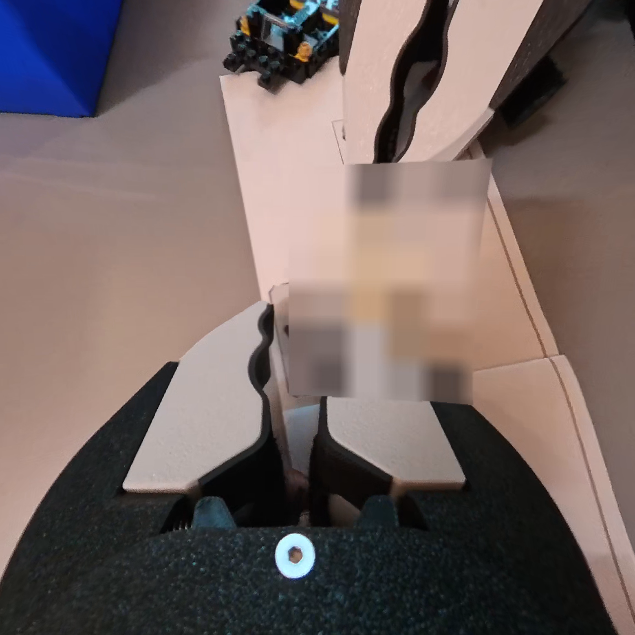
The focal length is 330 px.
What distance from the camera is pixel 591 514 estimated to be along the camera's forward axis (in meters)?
0.142

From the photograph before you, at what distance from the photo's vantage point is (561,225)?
0.175m

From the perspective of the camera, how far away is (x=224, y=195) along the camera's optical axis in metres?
0.176

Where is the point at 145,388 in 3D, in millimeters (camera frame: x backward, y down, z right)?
(-83, 19, -46)

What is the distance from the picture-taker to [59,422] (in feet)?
0.476

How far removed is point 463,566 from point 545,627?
10 mm

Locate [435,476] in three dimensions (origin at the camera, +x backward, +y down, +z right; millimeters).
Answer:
(-65, 31, 23)

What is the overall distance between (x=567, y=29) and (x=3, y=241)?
0.858 ft

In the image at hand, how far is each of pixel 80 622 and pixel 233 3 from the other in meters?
0.289

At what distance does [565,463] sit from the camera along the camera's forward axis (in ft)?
0.479

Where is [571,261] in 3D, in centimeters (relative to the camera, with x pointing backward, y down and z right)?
(-17.0, -2.7, 12.2)

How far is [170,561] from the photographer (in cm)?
4.7

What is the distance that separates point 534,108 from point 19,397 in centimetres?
29.8

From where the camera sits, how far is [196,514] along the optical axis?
0.056 meters

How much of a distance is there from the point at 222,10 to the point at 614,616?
36.0 cm

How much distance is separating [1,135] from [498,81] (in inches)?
10.07

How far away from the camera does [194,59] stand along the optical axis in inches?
7.73

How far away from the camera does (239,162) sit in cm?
18.0
